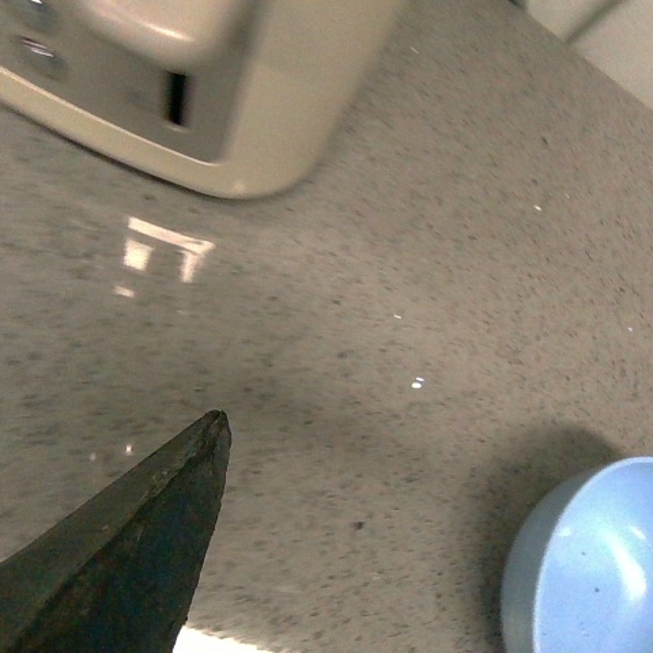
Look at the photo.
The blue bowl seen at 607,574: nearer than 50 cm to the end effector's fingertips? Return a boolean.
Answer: True
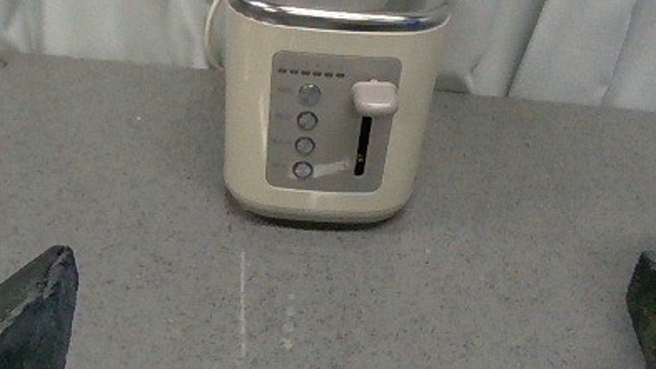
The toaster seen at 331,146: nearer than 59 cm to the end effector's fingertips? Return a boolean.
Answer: True
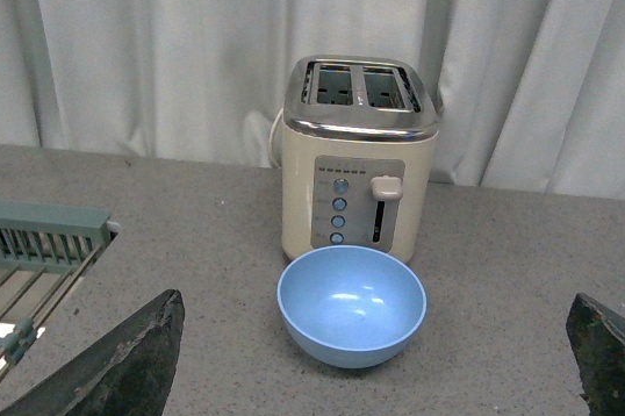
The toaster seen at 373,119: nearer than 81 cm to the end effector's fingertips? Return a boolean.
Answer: True
